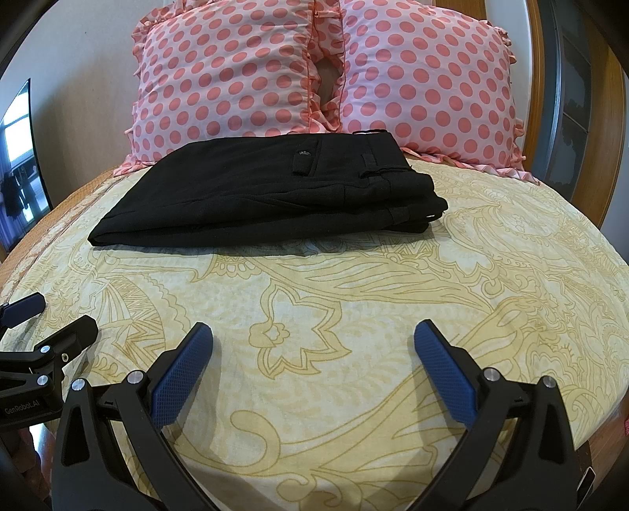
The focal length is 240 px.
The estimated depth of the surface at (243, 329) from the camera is 0.118 m.
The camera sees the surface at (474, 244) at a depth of 0.171 m.
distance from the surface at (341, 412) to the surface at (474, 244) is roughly 0.168 m
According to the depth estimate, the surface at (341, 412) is 0.085 m from the camera.
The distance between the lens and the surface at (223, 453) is 0.066 m.
